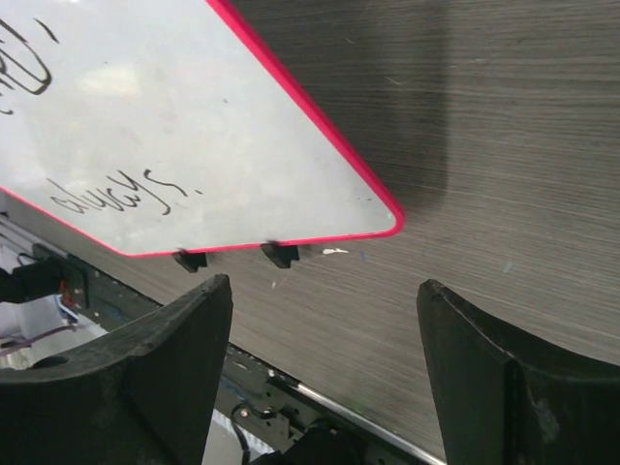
Input: Gripper needs to go left or right to reach the whiteboard at pixel 124,108? Reply in plain English.
Output: Looks like left.
Input: Which direction, left or right, aligns the end effector with the lettering at pixel 127,194? Reply in plain English.
Output: Left for the lettering at pixel 127,194.
Input: How far to go forward till I'm level with the whiteboard at pixel 124,108 (cm)? Reply in plain English.
Output: About 13.4 centimetres along the axis.
